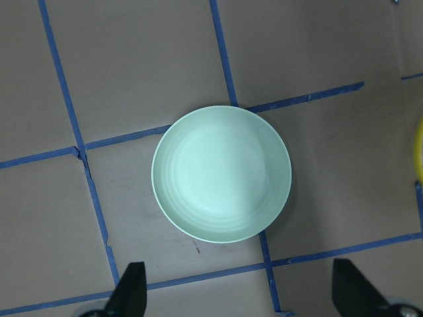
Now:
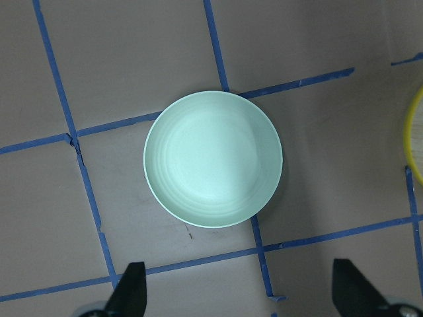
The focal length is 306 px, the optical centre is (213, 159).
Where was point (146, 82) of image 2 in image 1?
[154, 96]
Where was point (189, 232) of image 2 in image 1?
[196, 246]
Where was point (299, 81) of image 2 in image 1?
[308, 95]
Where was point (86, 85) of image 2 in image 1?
[94, 99]
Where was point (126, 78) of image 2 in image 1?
[134, 92]
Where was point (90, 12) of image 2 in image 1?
[99, 26]
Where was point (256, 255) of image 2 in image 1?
[263, 270]
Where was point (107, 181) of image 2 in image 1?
[114, 195]
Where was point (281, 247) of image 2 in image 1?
[289, 262]
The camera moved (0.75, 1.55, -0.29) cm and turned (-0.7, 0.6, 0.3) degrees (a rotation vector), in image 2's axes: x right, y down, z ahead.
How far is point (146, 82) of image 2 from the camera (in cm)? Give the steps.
Same point in image 1: (154, 96)
Lens distortion: small
With the camera's turn undone = (154, 96) rotated by (0.7, -0.6, -0.3) degrees = (150, 92)
Disparity in y = 92 − 82 = 10 px
Pixels from centre = 92 − 159 = -67 px
Depth = (focal length × move down − pixels from centre × move ahead) / disparity = (306 × 1.55 − (-67) × (-0.29)) / 10 = (474.3 − 19.43) / 10 = 454.87 / 10 = 45.5 cm
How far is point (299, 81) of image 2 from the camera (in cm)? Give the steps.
Same point in image 1: (308, 95)
Lens distortion: small
With the camera's turn undone = (308, 95) rotated by (0.7, -0.6, -0.3) degrees = (304, 91)
Disparity in y = 91 − 81 = 10 px
Pixels from centre = 91 − 159 = -68 px
Depth = (focal length × move down − pixels from centre × move ahead) / disparity = (306 × 1.55 − (-68) × (-0.29)) / 10 = (474.3 − 19.72) / 10 = 454.58 / 10 = 45.5 cm
